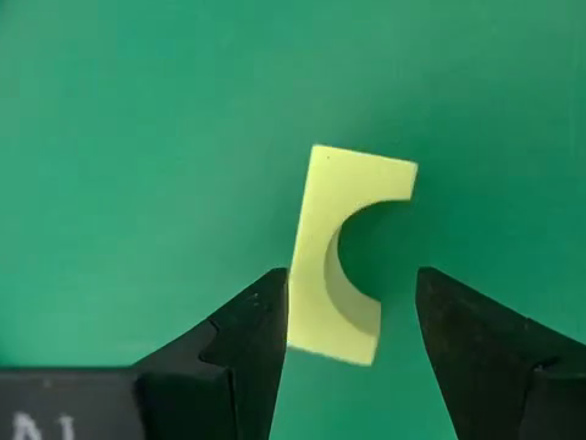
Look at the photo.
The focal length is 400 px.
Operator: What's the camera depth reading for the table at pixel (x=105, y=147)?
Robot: Approximately 5.7in
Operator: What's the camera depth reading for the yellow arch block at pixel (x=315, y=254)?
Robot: Approximately 4.2in
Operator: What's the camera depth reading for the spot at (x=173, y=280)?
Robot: Approximately 5.7in
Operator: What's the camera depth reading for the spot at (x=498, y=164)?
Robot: Approximately 4.6in
